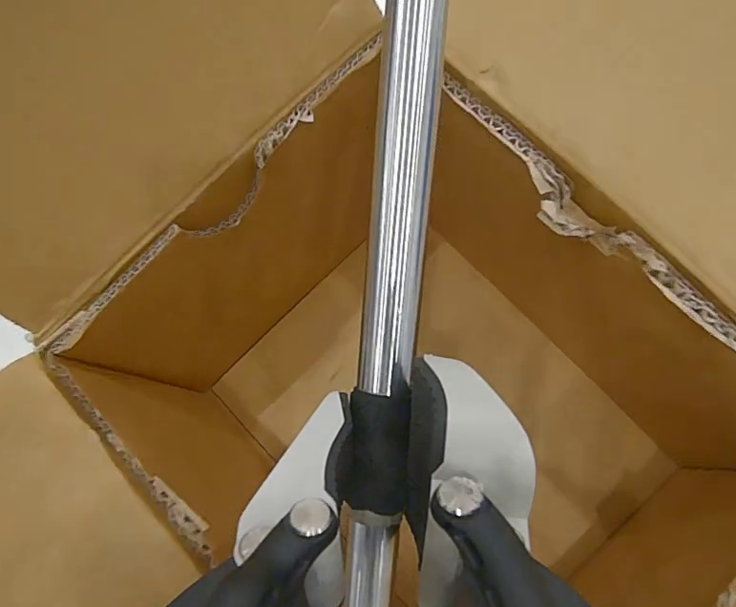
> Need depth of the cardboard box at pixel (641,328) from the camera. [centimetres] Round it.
23 cm
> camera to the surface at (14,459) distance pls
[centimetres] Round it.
20 cm
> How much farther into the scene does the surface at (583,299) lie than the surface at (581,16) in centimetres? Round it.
4 cm
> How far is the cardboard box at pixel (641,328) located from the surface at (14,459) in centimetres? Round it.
30 cm
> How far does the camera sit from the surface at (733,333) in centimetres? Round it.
18 cm
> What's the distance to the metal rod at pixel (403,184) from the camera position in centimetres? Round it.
13 cm
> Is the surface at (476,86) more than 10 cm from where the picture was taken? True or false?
True
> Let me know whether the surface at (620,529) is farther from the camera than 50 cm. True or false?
False
